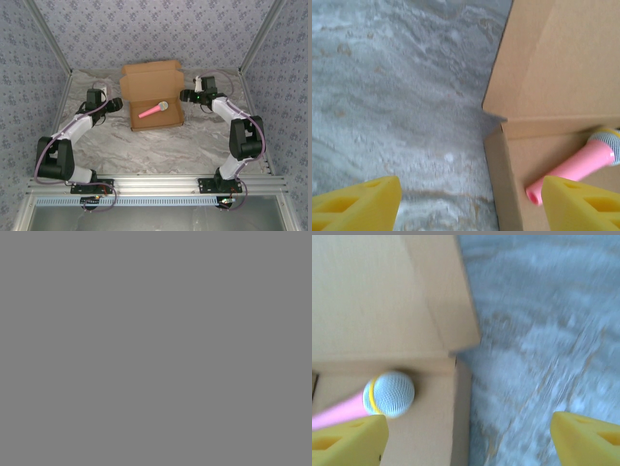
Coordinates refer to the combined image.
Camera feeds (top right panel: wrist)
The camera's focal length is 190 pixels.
How far does the hand need to go straight ahead to be even with the box seen at (x=502, y=183) (centimetres)?
Looks like 7.9 cm.

How far does the hand need to go straight ahead to be even with the microphone handle seen at (x=574, y=168) (centimetres)?
Looks like 12.1 cm.

If I wanted my jaws lined up with the box seen at (x=502, y=183), how far would I slide sideways (centimetres)?
Something like 3.3 cm to the right.

